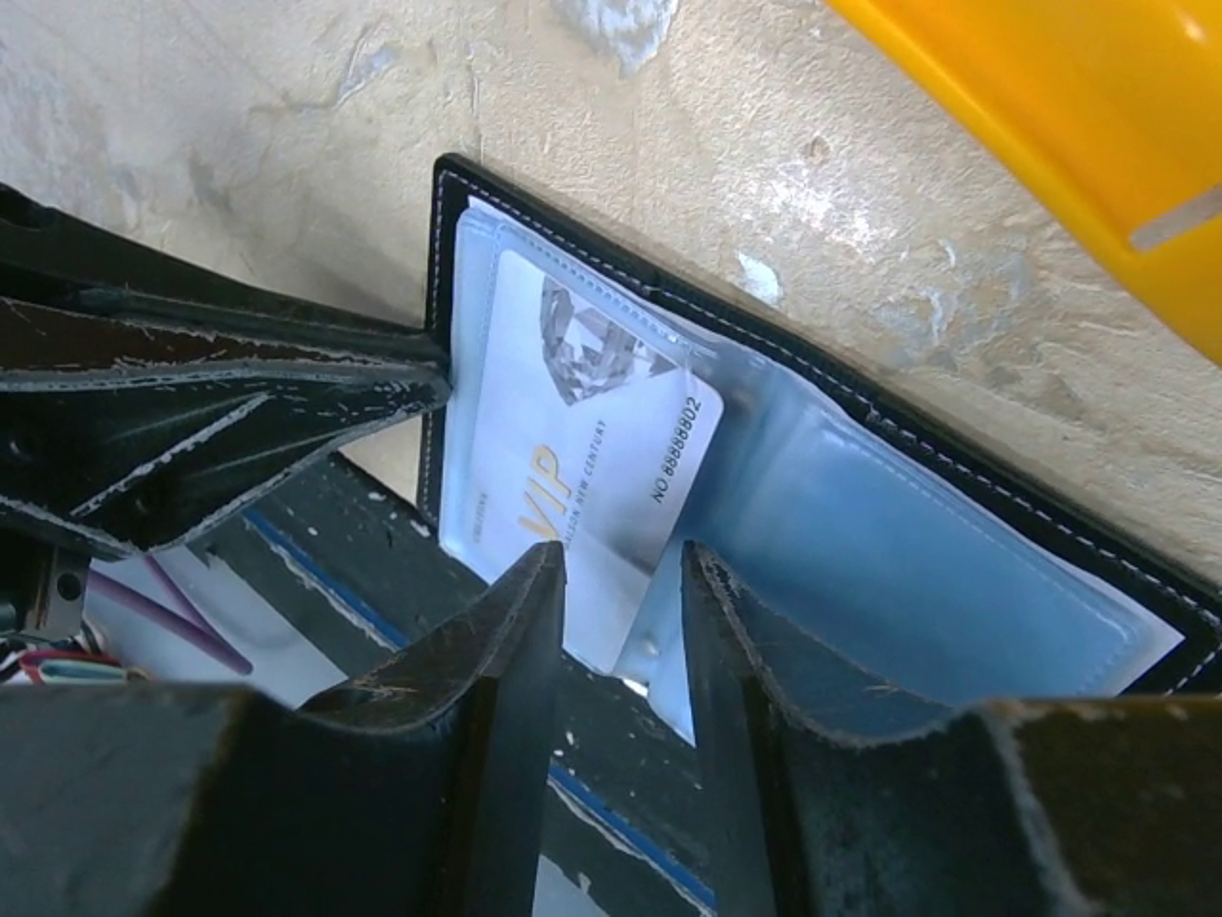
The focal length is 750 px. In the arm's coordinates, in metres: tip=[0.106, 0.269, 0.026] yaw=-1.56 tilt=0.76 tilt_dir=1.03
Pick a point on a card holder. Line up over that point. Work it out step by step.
Card holder: pixel (905, 549)
Going straight down, the gripper lands at: (632, 551)
Gap right in the image: about 0.051 m
Gap up in the image: about 0.021 m
Image right, in the arm's axes = (cos(yaw), sin(yaw)) = (cos(-1.56), sin(-1.56)) = (0.011, -1.000)
Image up, in the arm's axes = (-sin(yaw), cos(yaw)) = (1.000, 0.011)
Move = gap right * image right + gap up * image up = 0.051 * (0.011, -1.000) + 0.021 * (1.000, 0.011) = (0.022, -0.051) m
Target = tip + move = (0.106, 0.269) + (0.022, -0.051) = (0.128, 0.218) m
Distance to move = sqrt(0.022^2 + (-0.051)^2) = 0.056 m
Lined up before moving (within 0.02 m)? 0.056 >= 0.02, so no
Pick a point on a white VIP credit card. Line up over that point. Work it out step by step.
White VIP credit card: pixel (596, 428)
Going straight down, the gripper lands at: (632, 551)
Gap right in the image: about -0.008 m
Gap up in the image: about 0.025 m
Image right, in the arm's axes = (cos(yaw), sin(yaw)) = (cos(-1.56), sin(-1.56)) = (0.011, -1.000)
Image up, in the arm's axes = (-sin(yaw), cos(yaw)) = (1.000, 0.011)
Move = gap right * image right + gap up * image up = -0.008 * (0.011, -1.000) + 0.025 * (1.000, 0.011) = (0.025, 0.008) m
Target = tip + move = (0.106, 0.269) + (0.025, 0.008) = (0.131, 0.277) m
Distance to move = sqrt(0.025^2 + 0.008^2) = 0.026 m
Lined up before moving (within 0.02 m)? 0.026 >= 0.02, so no
